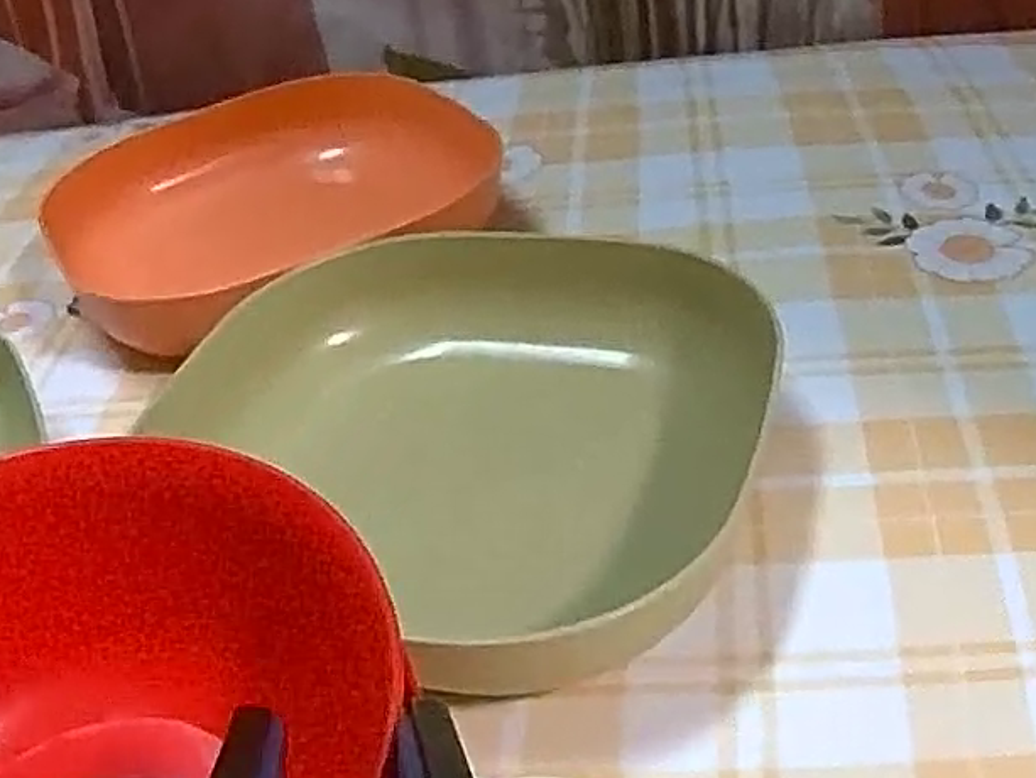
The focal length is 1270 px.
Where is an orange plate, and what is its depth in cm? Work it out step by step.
Location: (188, 213)
Edges: (70, 282), (469, 109)
Span in the image = √((469 − 70)² + (282 − 109)²) = 435 px
Actual span ≈ 15.0 cm
Distance = focal length × actual span / span in the image = 1270 × 15.0 / 435 = 43.8 cm
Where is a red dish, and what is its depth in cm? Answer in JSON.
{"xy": [56, 618], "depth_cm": 21.3}
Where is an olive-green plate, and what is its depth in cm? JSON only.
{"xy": [536, 420], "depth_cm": 32.4}
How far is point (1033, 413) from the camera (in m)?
0.287
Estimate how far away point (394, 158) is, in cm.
44.9
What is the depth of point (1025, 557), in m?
0.251
